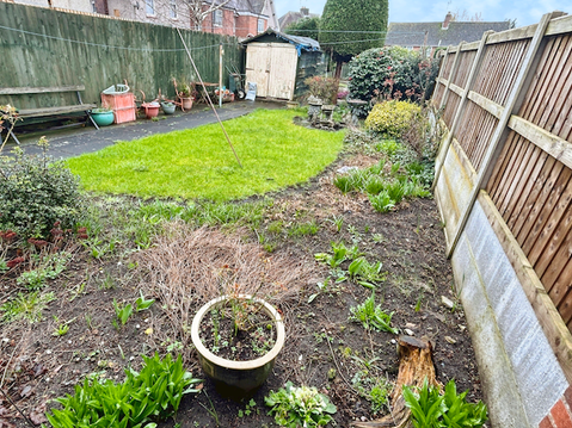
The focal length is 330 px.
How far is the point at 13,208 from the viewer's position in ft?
8.78

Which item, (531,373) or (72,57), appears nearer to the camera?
(531,373)

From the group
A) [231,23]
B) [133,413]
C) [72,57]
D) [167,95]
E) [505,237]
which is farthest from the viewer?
[231,23]

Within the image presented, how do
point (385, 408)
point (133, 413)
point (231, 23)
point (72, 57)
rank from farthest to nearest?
point (231, 23) → point (72, 57) → point (385, 408) → point (133, 413)

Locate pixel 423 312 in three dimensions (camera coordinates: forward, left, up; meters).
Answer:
(2.83, -1.10, -0.81)

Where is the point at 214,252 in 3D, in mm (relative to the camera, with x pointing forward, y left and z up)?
(3097, 703, -368)

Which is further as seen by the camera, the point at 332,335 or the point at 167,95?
the point at 167,95

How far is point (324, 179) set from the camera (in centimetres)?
541

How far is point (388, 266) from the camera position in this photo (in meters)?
3.34

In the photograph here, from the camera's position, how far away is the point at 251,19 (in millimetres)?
26251

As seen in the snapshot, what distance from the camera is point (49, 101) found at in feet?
22.9

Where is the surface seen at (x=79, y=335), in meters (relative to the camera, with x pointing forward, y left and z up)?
(2.17, 1.48, -0.87)

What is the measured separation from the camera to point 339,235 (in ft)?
12.3

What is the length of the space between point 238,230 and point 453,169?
282cm

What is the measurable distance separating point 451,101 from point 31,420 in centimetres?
693

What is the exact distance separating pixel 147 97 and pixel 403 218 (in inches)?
329

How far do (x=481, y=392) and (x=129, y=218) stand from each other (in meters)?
3.52

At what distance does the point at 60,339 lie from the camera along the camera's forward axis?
2132 mm

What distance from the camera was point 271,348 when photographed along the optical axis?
77.0 inches

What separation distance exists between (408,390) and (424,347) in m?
0.39

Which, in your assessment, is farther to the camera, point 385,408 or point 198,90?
point 198,90

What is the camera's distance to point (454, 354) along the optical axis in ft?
8.08

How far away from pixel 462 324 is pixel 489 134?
188 cm
